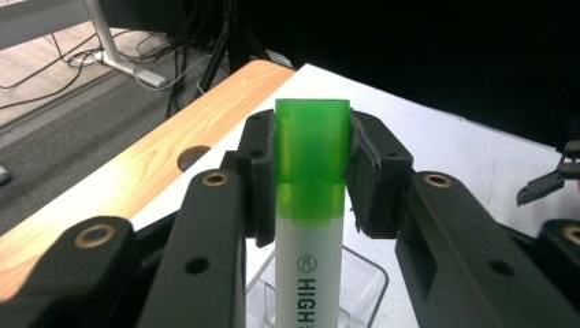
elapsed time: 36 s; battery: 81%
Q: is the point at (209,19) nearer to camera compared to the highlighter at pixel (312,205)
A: no
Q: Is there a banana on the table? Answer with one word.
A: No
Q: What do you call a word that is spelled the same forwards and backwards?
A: A word that reads the same in both directions is called a palindrome.
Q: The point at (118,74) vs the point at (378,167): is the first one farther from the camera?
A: yes
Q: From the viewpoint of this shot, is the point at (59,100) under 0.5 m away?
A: no
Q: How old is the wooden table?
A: I can't tell from the photo.
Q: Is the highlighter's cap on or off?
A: The highlighter's cap is on.
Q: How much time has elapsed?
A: 36 seconds
